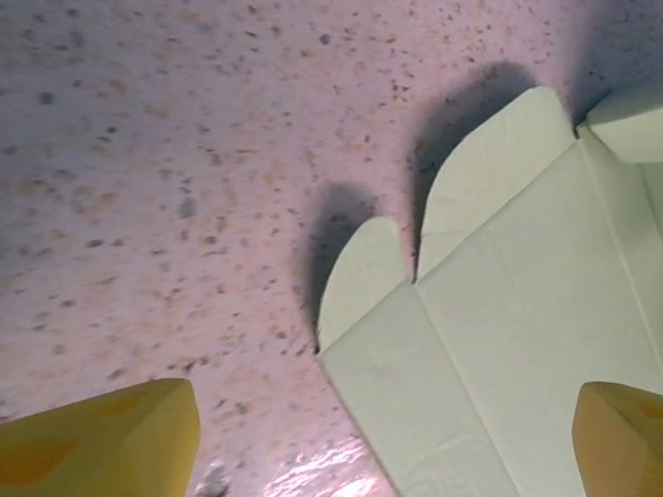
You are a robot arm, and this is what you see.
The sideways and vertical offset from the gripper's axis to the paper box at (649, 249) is 12 centimeters right and 6 centimeters down.
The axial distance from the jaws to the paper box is 15 centimeters.
